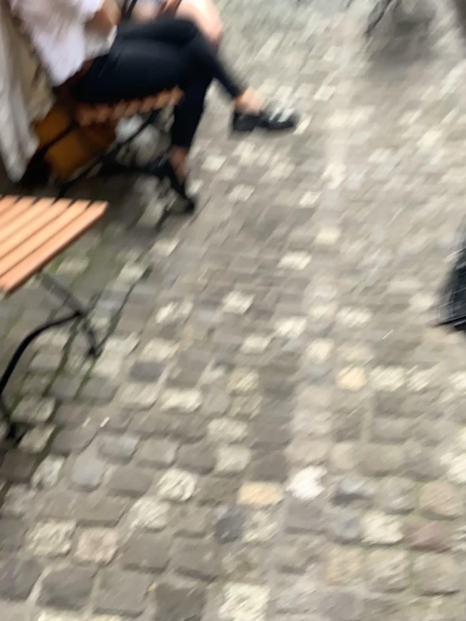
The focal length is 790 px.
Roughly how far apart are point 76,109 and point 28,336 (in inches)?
39.5

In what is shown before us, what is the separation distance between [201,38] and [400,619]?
7.27 ft

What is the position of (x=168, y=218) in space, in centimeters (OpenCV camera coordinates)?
(-25, -35, 305)

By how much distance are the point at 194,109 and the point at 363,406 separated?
145 cm

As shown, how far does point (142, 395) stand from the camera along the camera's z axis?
7.10ft

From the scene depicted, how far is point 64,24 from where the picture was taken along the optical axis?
2.73 meters

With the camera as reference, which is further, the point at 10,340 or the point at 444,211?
the point at 444,211

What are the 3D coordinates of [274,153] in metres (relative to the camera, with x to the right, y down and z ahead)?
(0.20, -0.74, 3.66)

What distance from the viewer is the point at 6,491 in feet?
6.11

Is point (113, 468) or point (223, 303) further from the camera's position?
point (223, 303)

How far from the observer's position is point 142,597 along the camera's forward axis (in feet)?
5.34

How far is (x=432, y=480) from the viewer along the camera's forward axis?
6.18 ft

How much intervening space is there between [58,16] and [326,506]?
6.22ft

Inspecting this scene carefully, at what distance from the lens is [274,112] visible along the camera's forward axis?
3037mm

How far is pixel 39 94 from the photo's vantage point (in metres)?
3.08

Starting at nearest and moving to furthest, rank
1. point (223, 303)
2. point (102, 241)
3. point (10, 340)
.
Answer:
point (10, 340) < point (223, 303) < point (102, 241)

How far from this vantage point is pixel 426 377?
2216mm

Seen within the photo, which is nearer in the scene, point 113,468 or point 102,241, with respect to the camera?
point 113,468

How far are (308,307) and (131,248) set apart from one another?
71cm

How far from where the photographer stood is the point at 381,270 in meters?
2.74

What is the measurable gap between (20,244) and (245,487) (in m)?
0.79

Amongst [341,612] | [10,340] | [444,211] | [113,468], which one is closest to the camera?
[341,612]

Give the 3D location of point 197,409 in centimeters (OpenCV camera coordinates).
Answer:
(-9, 27, 212)
